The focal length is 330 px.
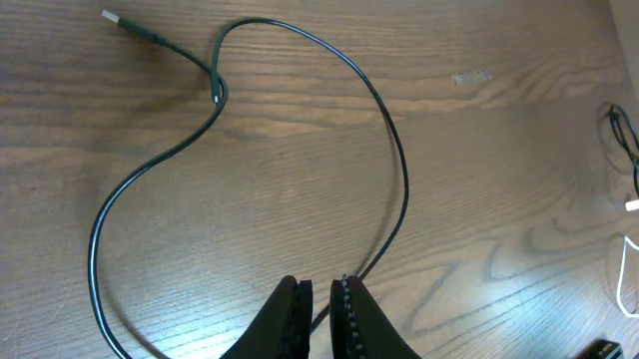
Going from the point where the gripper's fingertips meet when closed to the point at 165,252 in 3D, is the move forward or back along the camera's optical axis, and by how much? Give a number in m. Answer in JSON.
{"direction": "forward", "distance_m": 0.157}

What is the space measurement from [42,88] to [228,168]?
142 millimetres

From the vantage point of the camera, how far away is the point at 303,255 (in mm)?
302

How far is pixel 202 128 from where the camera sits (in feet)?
0.881

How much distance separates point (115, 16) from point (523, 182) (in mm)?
520

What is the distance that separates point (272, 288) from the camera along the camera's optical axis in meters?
0.285

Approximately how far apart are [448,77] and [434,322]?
30.4 centimetres

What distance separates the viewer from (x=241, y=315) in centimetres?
27.0

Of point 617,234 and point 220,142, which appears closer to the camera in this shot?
point 220,142

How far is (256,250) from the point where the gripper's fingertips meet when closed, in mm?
199

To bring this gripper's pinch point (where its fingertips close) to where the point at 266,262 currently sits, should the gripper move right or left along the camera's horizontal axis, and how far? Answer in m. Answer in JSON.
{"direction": "left", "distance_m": 0.048}

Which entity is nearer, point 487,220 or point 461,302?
point 461,302

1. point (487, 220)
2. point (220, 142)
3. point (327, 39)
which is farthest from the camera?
point (487, 220)

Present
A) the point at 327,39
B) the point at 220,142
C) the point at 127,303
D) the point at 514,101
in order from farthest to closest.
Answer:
the point at 514,101 > the point at 327,39 > the point at 220,142 > the point at 127,303

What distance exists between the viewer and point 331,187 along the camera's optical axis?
0.325 metres

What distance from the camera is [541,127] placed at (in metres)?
0.505

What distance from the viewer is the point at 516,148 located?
469mm

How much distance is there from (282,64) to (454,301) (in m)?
0.327

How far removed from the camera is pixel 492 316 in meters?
0.401

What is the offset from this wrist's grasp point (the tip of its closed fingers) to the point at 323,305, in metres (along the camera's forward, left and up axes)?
(0.209, -0.003, -0.085)

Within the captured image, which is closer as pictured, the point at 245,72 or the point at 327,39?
the point at 245,72

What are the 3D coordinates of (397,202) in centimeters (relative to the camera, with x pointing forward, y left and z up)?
(35.9, -8.4, -2.5)

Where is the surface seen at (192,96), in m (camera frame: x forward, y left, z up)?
(0.277, 0.111, 0.072)

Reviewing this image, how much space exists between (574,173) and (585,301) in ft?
0.664

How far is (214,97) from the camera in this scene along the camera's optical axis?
283 millimetres

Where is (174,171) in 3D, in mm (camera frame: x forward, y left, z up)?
(263, 120, 7)

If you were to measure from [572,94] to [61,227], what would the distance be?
72.9 cm
